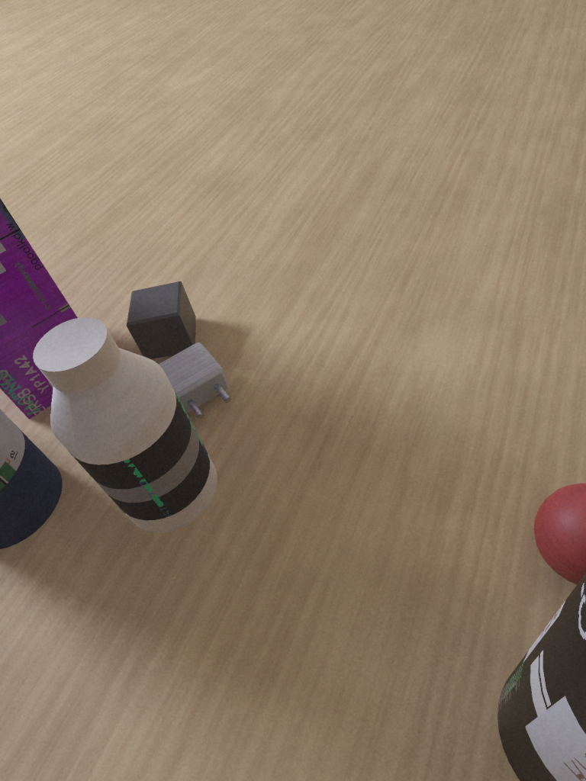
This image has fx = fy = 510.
deeper object, the bottle at (125, 426) vs the charger at (196, 377): The charger
deeper object, the point at (18, 393) vs the point at (308, 652): The point at (18, 393)
deeper object, the point at (152, 483) vs the point at (7, 353): The point at (7, 353)
deeper object, the point at (72, 399) vs the cube at (162, 320): The cube at (162, 320)
deeper object, the point at (568, 191) vs the point at (210, 448): The point at (568, 191)
line length the cube at (162, 320) to the charger at (196, 377): 5.1 centimeters
